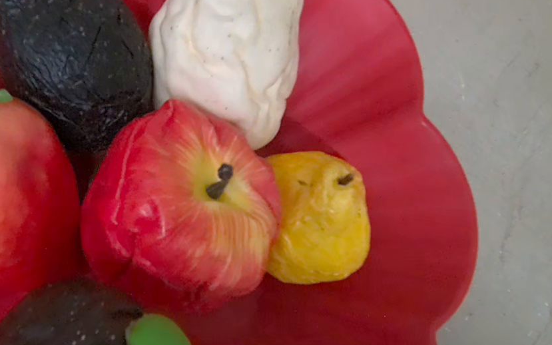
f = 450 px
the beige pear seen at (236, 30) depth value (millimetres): 168
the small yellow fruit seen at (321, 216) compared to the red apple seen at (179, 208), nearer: red apple
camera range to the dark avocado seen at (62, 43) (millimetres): 146
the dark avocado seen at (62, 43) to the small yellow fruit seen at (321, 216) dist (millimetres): 111
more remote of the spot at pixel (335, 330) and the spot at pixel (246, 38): spot at pixel (335, 330)
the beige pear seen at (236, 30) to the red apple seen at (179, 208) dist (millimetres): 68
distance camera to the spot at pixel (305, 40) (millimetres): 236
